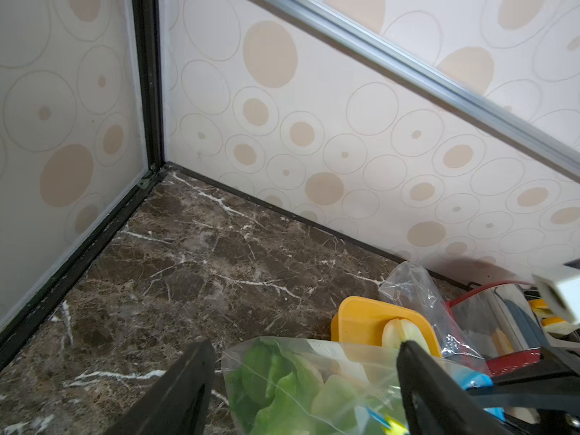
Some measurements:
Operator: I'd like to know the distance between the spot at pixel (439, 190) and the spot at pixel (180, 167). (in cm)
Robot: Around 67.9 cm, point to point.
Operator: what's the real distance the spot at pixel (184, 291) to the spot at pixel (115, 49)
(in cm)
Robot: About 41.3 cm, straight-line.
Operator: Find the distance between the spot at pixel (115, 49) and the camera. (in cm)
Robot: Looks like 42.8 cm.
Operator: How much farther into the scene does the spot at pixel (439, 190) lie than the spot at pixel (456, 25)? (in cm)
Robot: Something like 21.6 cm.
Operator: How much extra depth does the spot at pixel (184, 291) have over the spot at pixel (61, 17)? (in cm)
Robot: Close to 15.5 cm.
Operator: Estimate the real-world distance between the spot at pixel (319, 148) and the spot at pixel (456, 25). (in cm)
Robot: About 31.4 cm, straight-line.
